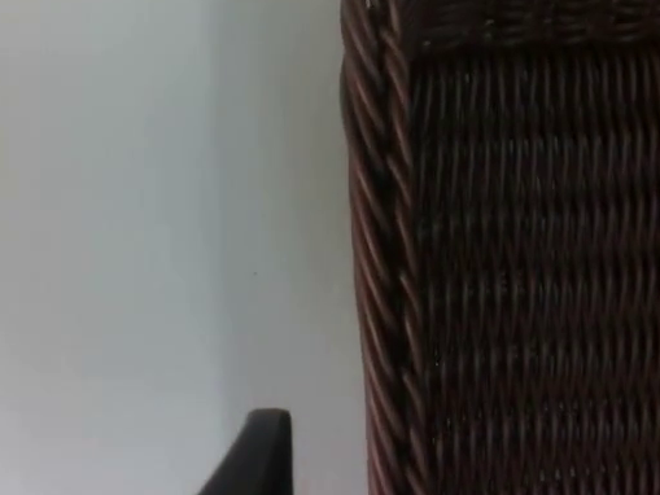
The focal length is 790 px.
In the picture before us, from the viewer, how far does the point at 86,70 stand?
250mm

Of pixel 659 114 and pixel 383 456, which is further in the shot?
pixel 659 114

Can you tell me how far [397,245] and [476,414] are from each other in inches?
3.48

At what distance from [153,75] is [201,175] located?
0.115 ft

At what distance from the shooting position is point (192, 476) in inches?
9.93

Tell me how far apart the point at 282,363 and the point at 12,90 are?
12.0 centimetres

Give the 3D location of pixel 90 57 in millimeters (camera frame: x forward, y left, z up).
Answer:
(251, 76, 60)

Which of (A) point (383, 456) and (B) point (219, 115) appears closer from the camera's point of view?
(A) point (383, 456)

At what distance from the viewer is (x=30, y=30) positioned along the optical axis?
24.7cm

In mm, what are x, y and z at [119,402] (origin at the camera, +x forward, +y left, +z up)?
(248, 66, -48)

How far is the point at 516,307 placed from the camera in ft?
0.868

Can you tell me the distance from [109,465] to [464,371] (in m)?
0.116

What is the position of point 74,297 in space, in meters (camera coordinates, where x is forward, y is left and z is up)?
(0.246, 0.079, -0.016)

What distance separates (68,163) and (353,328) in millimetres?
105

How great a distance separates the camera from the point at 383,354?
0.659 feet

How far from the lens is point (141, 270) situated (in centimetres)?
25.1

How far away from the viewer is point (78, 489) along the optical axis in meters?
0.244

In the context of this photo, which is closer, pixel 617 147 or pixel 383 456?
pixel 383 456

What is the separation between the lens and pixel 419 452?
20.1cm

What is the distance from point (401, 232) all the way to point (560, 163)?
0.095m

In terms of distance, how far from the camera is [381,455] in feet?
0.662
